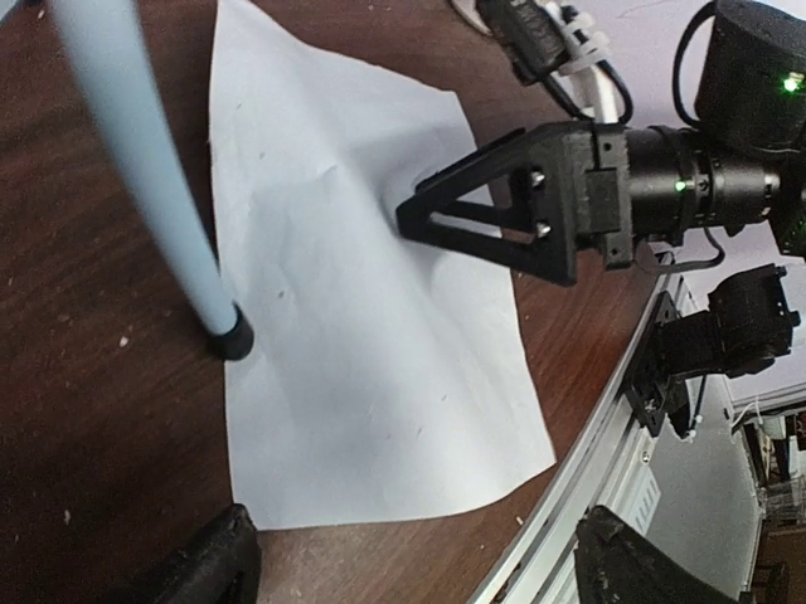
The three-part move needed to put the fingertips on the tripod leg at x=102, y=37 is 4.9 cm to the left, 10.8 cm up and 0.7 cm back.
